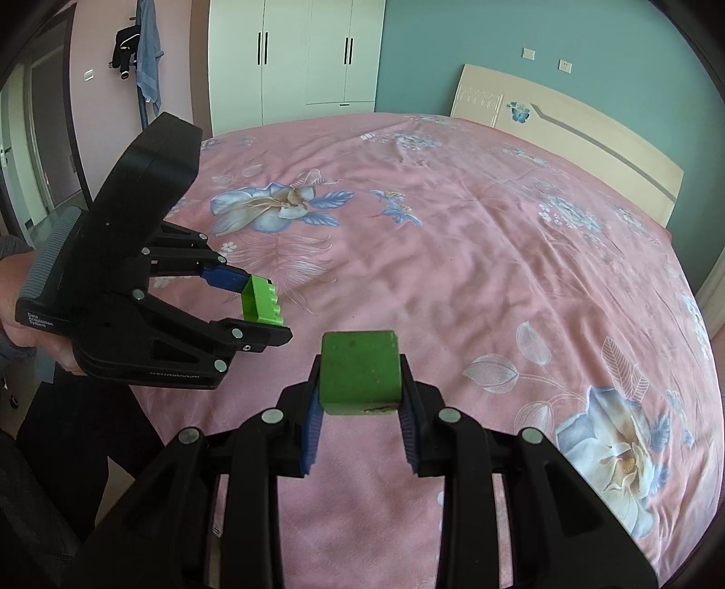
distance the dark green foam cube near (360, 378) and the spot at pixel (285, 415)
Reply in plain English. approx 30 mm
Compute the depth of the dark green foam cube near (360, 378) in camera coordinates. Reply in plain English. Close to 96 mm.
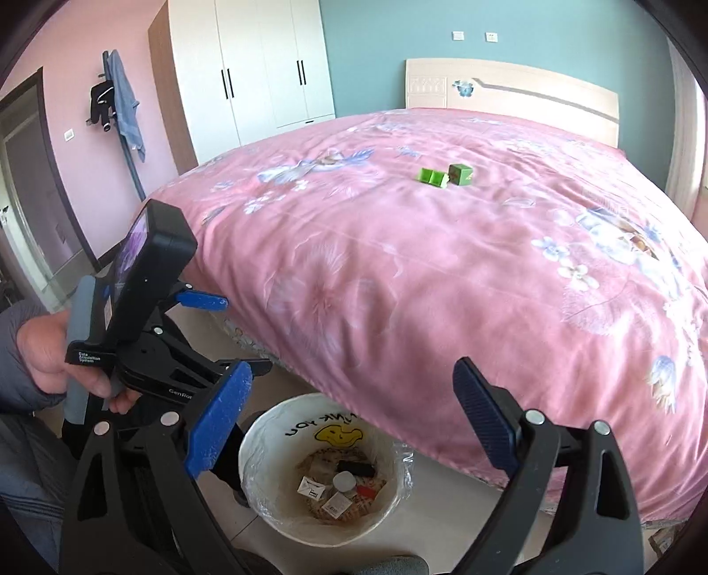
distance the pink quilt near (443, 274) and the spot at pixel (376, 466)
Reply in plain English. approx 460 mm
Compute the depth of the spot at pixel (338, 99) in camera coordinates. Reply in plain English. Close to 2357 mm.
